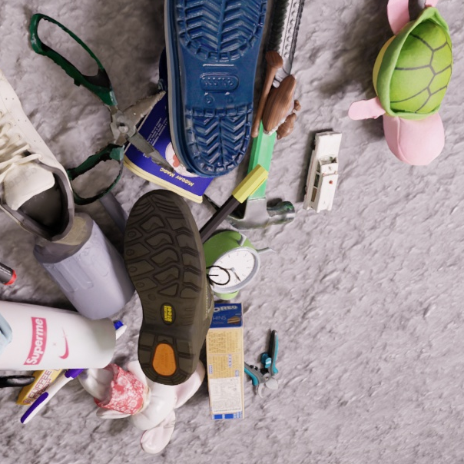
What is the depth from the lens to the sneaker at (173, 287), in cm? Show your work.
Edges: (157, 189), (185, 381)
Actual span across the view ≈ 23.8 cm
Apparent span = √((185 − 157)² + (381 − 189)²) = 194 px
Focal length ≈ 700 px
Depth = focal length × actual span / apparent span = 700 × 23.8 / 194 = 85.9 cm
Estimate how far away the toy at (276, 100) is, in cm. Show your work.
Edges: (272, 50), (255, 137)
Actual span across the view ≈ 10.2 cm
Apparent span = √((272 − 255)² + (137 − 50)²) = 89 px
Depth = focal length × actual span / apparent span = 700 × 10.2 / 89 = 80.2 cm
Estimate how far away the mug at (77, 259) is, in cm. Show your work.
Edges: (62, 237), (120, 311)
Actual span across the view ≈ 11.1 cm
Apparent span = √((120 − 62)² + (311 − 237)²) = 94 px
Depth = focal length × actual span / apparent span = 700 × 11.1 / 94 = 82.7 cm
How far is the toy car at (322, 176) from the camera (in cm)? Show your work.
Edges: (330, 129), (315, 211)
Actual span across the view ≈ 11.2 cm
Apparent span = √((330 − 315)² + (211 − 129)²) = 83 px
Depth = focal length × actual span / apparent span = 700 × 11.2 / 83 = 94.5 cm
